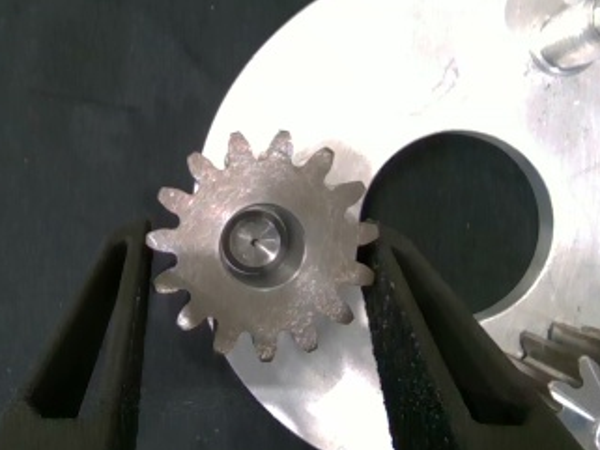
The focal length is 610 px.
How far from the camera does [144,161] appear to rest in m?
0.16

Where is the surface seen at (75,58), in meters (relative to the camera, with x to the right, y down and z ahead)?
(-0.060, -0.044, 0.156)

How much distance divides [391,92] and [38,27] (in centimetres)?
9.4

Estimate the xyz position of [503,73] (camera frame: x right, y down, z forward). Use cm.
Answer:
(5.1, -3.8, 16.7)

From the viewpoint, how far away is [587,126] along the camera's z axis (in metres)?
0.17

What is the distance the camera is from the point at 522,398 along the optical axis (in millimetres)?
84

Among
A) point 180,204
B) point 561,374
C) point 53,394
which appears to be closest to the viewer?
point 53,394

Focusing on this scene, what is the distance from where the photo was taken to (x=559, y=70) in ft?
0.55

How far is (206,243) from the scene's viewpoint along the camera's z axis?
10.7cm

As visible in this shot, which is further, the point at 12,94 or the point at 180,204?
the point at 12,94

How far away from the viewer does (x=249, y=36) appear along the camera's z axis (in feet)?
0.53

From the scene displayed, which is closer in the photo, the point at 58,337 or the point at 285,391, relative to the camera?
the point at 58,337

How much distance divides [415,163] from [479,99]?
0.072ft

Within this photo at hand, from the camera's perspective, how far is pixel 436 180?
0.560ft

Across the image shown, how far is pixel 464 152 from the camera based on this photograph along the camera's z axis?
6.75 inches

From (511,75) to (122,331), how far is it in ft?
0.41

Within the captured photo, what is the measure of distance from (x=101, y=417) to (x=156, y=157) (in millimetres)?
98

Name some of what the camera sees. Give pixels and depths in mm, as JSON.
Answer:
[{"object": "small silver metal spur gear", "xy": [264, 267], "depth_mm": 116}, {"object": "short white-silver cylindrical peg", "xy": [587, 25], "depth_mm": 146}]
